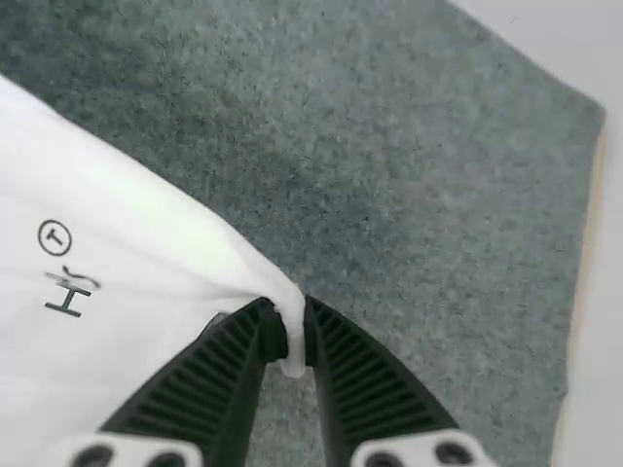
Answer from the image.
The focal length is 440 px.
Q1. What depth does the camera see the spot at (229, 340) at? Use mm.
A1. It's roughly 109 mm from the lens.

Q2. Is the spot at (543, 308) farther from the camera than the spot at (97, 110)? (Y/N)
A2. Y

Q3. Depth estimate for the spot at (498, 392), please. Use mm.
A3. That's 392 mm.

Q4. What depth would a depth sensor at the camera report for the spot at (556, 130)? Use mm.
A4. Its depth is about 454 mm.

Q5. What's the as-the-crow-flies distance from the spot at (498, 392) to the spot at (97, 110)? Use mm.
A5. ~385 mm

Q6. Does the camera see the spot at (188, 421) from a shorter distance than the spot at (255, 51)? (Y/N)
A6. Y

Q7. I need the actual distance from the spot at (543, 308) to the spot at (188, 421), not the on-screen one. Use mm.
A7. Looks like 421 mm.

